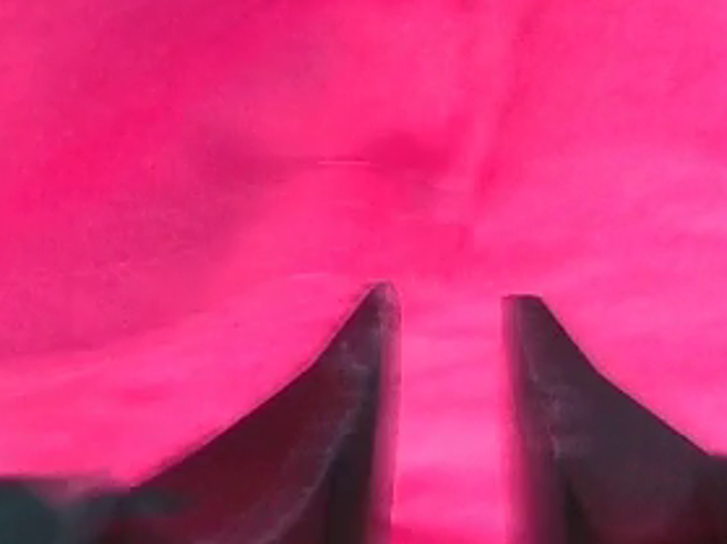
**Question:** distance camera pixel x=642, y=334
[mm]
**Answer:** 205 mm

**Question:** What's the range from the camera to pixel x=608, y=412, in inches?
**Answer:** 3.9 in

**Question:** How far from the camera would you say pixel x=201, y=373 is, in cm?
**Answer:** 20.3 cm

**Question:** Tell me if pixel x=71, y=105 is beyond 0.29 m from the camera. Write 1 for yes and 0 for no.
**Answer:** 0

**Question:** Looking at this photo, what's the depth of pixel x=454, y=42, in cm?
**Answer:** 16.9 cm

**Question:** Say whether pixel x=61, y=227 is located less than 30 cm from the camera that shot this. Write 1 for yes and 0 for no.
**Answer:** 1

